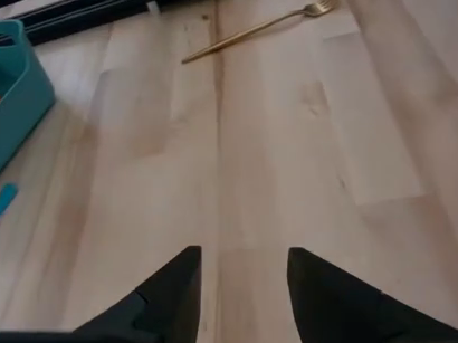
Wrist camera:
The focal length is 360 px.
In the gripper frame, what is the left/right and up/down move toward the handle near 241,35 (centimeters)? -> Go 1.3 cm to the right and 9.4 cm up.
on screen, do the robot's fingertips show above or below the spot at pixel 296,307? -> The robot's fingertips appear above the spot at pixel 296,307 in the photo.
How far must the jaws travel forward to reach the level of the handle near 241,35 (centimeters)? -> The handle near 241,35: 32.0 cm.
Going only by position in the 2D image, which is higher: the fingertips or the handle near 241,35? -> In the 2D image, the handle near 241,35 appears higher than the fingertips.
